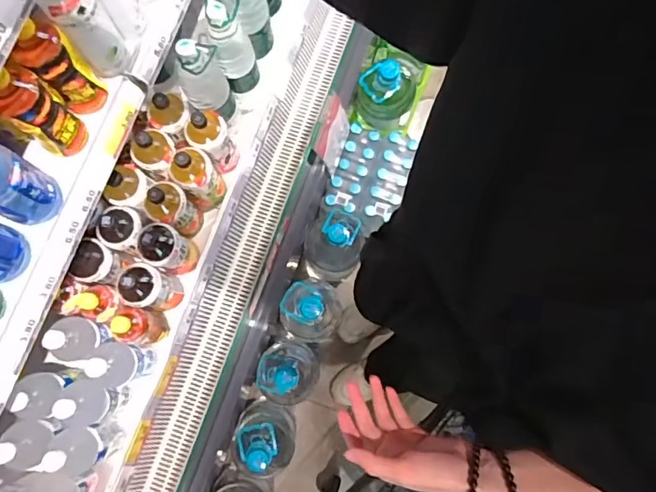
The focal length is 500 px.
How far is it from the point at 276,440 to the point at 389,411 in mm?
768

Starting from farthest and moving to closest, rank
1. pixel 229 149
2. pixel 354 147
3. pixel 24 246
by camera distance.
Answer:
pixel 354 147 → pixel 229 149 → pixel 24 246

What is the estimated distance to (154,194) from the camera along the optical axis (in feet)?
3.200

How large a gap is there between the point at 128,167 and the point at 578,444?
38.30 inches

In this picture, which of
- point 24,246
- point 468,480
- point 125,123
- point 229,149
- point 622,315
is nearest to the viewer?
point 622,315

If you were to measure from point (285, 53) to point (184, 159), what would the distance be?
1.579 feet

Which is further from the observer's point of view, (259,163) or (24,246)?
(259,163)

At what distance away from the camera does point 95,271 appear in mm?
1015

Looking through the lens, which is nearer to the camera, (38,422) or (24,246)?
(24,246)

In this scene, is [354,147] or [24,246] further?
[354,147]

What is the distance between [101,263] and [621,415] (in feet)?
3.123

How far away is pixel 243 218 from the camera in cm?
126.1

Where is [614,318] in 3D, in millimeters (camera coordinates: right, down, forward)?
(199, 50, 344)

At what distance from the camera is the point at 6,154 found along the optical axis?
64.5cm

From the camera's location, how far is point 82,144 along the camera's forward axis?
0.795 metres

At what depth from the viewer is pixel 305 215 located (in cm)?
152.0

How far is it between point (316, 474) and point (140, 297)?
85.1cm

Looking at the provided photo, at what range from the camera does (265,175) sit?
130.5cm

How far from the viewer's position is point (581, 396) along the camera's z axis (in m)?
0.381

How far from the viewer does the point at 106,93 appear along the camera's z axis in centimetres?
81.0

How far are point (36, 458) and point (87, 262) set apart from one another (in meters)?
0.369

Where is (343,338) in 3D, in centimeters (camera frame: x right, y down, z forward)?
(4.6, 28.8, 155.5)

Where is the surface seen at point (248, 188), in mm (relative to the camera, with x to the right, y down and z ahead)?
(-201, -145, 1261)
